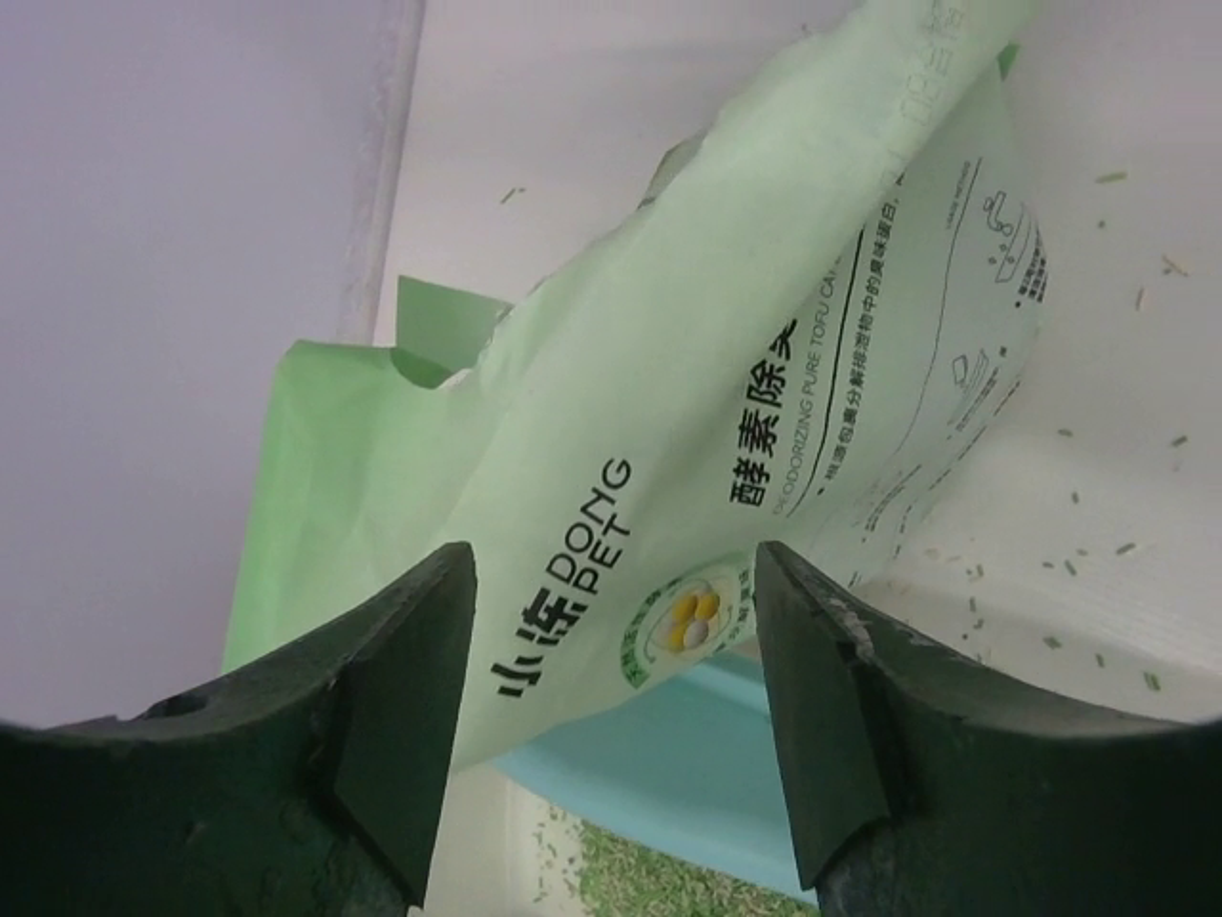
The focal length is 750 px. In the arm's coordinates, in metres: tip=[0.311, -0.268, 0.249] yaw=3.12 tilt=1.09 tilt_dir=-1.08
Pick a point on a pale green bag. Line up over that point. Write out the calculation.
Pale green bag: pixel (783, 352)
Spot straight below the gripper: (912, 510)
Offset right in the image ≈ 0.006 m, ignoring height (the point only appears left of the landing spot because of the viewpoint)
Offset up in the image ≈ 0.045 m
Image right, in the arm's axes = (cos(yaw), sin(yaw)) = (cos(3.12), sin(3.12)) = (-1.000, 0.022)
Image up, in the arm's axes = (-sin(yaw), cos(yaw)) = (-0.022, -1.000)
Move = offset right * image right + offset up * image up = 0.006 * (-1.000, 0.022) + 0.045 * (-0.022, -1.000) = (-0.007, -0.045) m
New position = tip + move = (0.311, -0.268) + (-0.007, -0.045) = (0.304, -0.313) m
Length of the move = sqrt((-0.007)^2 + (-0.045)^2) = 0.046 m
Already lined up (within 0.02 m)? 0.046 >= 0.02, so no
